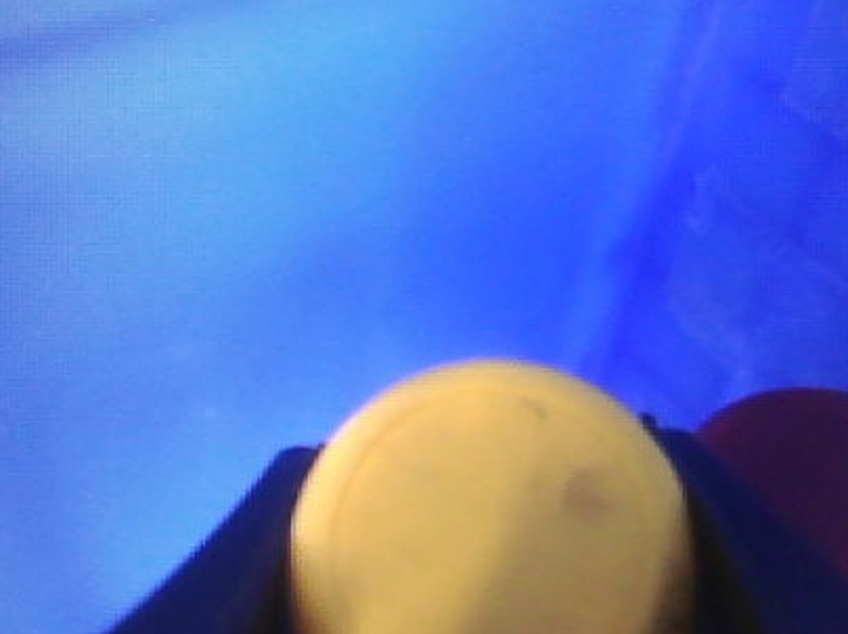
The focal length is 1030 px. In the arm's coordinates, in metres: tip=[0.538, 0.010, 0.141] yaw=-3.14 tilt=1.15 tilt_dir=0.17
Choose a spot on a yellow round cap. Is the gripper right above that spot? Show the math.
Yellow round cap: pixel (495, 576)
Going straight down, the gripper lands at: (810, 404)
Gap right in the picture ≈ 0.021 m (measured in the arm's xy plane; from this camera angle, the point appears left of the landing spot)
Gap up in the picture ≈ 0.016 m (measured in the arm's xy plane; from this camera angle, the point appears below the landing spot)
Picture right, in the arm's axes = (cos(yaw), sin(yaw)) = (cos(-3.14), sin(-3.14)) = (-1.000, -0.002)
Picture up, in the arm's axes = (-sin(yaw), cos(yaw)) = (0.002, -1.000)
Move = gap right * picture right + gap up * picture up = 0.021 * (-1.000, -0.002) + 0.016 * (0.002, -1.000) = (-0.021, -0.016) m
Goal = tip + move = (0.538, 0.010) + (-0.021, -0.016) = (0.517, -0.006) m
Length of the move = sqrt((-0.021)^2 + (-0.016)^2) = 0.026 m
Lined up (within 0.02 m)? 0.026 >= 0.02, so no
